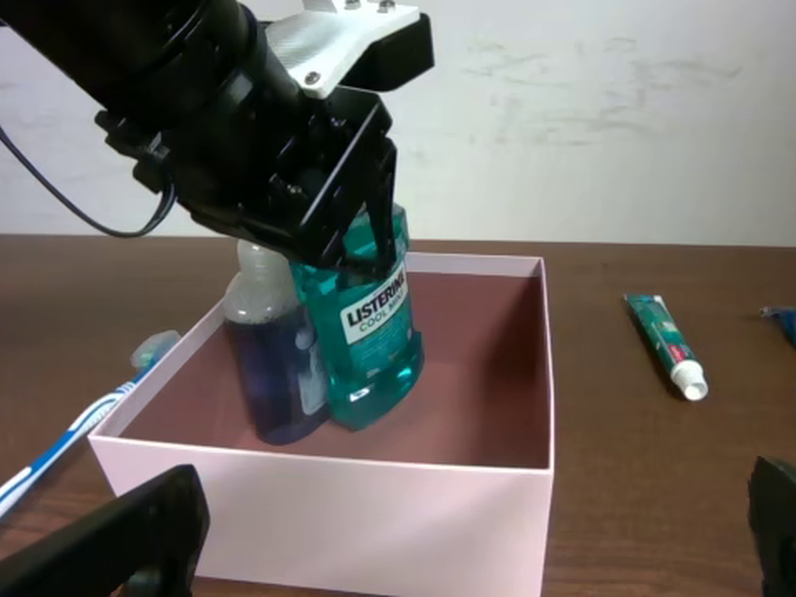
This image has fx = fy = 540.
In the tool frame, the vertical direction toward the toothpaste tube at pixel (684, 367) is down.
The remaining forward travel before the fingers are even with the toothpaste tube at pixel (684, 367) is 10.0 in.
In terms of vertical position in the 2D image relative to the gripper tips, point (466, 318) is further up.
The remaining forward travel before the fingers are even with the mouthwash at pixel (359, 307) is 7.8 in.
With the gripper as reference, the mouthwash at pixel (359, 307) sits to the left.
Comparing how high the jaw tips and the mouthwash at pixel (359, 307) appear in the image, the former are lower.
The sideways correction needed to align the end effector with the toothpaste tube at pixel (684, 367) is 6.1 in to the right.
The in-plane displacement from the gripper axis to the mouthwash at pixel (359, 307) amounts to 2.3 in to the left and 2.3 in down.
